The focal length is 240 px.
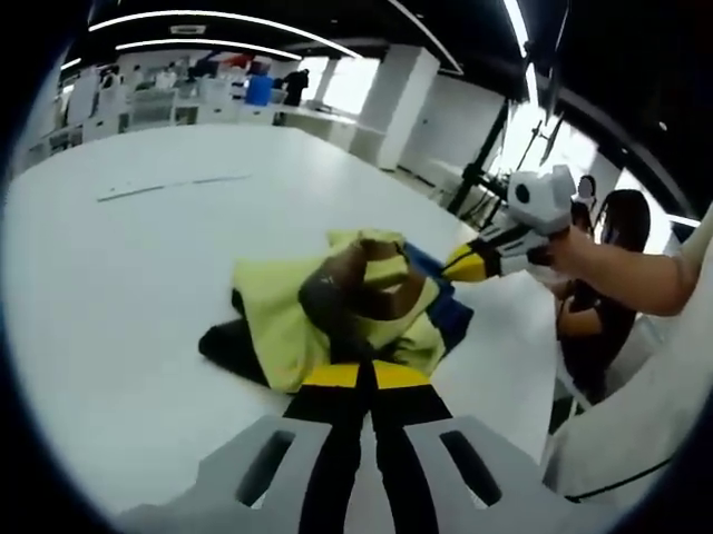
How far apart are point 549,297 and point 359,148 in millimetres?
4082

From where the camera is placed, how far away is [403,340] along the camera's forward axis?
0.532 ft

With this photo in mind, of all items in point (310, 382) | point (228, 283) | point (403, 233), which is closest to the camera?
point (310, 382)

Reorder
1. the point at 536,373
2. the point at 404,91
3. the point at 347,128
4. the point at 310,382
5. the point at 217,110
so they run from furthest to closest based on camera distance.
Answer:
1. the point at 404,91
2. the point at 347,128
3. the point at 217,110
4. the point at 536,373
5. the point at 310,382

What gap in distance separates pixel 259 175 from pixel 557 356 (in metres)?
0.587

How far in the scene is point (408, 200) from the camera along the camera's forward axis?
536mm

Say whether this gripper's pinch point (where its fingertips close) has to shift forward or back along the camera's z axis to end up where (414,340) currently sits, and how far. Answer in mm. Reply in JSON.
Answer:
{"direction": "forward", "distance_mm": 41}

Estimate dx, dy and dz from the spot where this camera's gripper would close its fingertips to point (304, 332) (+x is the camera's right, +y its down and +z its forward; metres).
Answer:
(-0.032, -0.011, 0.003)

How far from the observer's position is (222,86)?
4.310 ft

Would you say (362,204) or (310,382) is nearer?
(310,382)

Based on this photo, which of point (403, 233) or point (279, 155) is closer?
point (403, 233)

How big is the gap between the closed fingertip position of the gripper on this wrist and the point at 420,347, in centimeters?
6.3

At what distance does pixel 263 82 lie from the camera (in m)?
1.699

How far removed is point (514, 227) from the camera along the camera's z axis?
25.1 centimetres

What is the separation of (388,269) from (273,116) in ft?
7.927

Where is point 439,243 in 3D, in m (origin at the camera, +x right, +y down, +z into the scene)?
(0.129, -0.035, 0.400)

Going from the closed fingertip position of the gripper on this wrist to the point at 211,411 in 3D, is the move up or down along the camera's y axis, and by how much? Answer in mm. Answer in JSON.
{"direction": "down", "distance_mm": 38}

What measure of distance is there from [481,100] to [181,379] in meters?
5.041

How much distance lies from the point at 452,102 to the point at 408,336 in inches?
196.37

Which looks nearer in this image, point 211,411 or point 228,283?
point 211,411

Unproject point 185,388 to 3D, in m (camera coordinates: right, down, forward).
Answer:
(-0.112, 0.078, 0.099)

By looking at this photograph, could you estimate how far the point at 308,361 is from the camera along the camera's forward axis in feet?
0.392

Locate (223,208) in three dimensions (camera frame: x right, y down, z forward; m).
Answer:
(-0.184, -0.070, 0.259)

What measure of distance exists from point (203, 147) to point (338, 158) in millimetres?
388

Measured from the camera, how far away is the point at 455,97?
3.550 meters

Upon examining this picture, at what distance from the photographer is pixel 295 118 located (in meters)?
2.632

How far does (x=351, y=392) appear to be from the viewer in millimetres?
83
